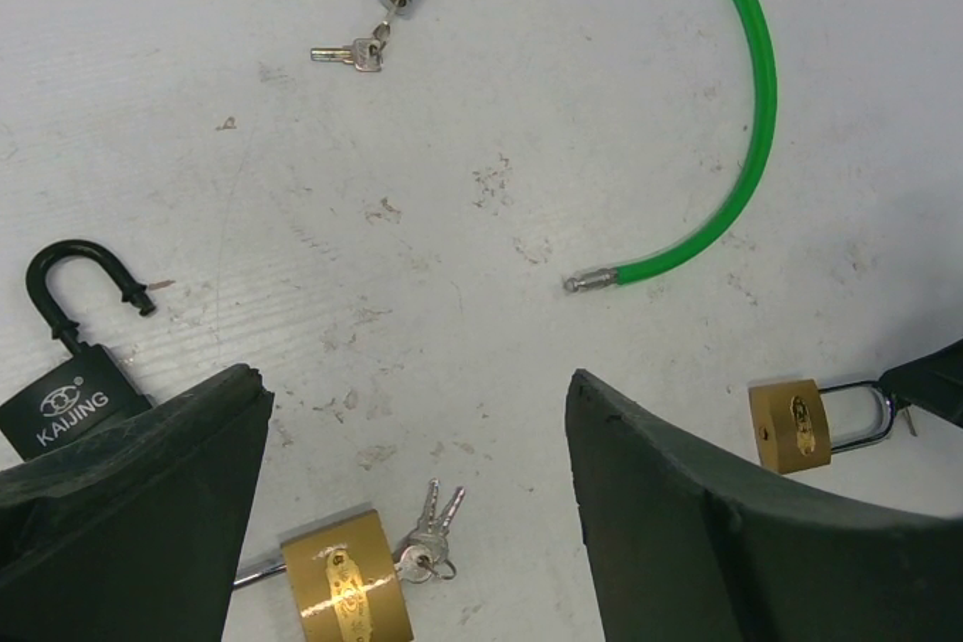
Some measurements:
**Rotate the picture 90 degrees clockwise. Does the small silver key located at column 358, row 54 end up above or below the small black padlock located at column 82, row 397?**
Below.

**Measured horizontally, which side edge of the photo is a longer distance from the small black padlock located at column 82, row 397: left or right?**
Right.

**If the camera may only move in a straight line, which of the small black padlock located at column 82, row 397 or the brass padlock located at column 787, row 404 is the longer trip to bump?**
The brass padlock.

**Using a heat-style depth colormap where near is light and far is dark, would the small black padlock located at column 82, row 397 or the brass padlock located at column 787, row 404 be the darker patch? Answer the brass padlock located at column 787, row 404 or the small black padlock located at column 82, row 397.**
The brass padlock.

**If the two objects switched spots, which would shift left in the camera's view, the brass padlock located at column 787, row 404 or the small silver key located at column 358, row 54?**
The brass padlock.

